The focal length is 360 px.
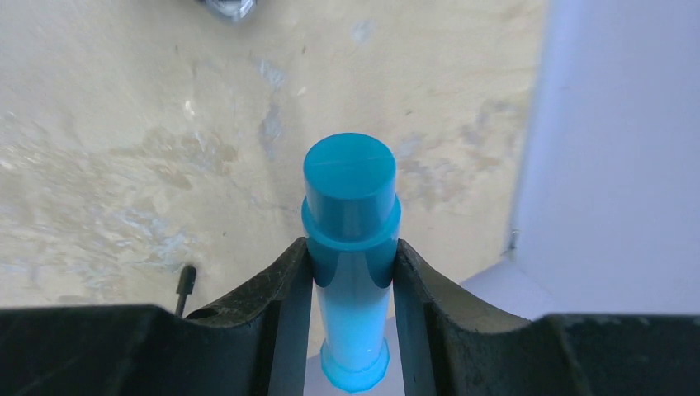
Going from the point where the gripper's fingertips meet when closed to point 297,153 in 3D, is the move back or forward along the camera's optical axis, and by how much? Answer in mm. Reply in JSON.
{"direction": "forward", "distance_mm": 127}

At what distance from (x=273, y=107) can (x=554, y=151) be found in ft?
1.031

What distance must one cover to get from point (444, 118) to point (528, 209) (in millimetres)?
215

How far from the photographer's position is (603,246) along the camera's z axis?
38.4cm

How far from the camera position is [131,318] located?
3.3cm

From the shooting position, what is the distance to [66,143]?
0.206 m

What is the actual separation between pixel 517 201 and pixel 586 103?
145 mm

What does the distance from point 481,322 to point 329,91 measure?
8.85 inches

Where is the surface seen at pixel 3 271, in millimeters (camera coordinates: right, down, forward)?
(-226, 43, 227)

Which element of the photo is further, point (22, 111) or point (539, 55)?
point (539, 55)

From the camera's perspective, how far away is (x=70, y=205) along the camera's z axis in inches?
8.80

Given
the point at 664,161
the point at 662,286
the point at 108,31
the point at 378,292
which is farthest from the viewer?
the point at 662,286

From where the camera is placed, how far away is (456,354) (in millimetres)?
55

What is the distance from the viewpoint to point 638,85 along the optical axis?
0.298 metres

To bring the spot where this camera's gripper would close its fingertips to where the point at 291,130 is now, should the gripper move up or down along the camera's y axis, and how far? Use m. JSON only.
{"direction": "up", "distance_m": 0.079}

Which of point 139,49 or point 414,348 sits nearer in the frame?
point 414,348

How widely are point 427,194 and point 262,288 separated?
0.955 feet

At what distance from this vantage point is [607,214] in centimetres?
36.5

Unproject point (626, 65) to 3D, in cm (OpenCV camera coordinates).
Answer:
(22.9, -11.7, 30.0)

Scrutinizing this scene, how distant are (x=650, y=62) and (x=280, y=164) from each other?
306 mm

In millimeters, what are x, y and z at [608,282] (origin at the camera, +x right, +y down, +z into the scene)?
(280, 89, 394)

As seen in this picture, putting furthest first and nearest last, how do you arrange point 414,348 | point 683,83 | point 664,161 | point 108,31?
point 664,161
point 683,83
point 108,31
point 414,348

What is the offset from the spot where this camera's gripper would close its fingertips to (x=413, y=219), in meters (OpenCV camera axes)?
(0.062, -0.008, 0.227)

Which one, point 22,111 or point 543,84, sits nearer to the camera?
point 22,111

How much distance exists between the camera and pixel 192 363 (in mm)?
42

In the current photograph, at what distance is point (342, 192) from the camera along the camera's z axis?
91 millimetres

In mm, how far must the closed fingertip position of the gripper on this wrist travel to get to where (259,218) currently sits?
162
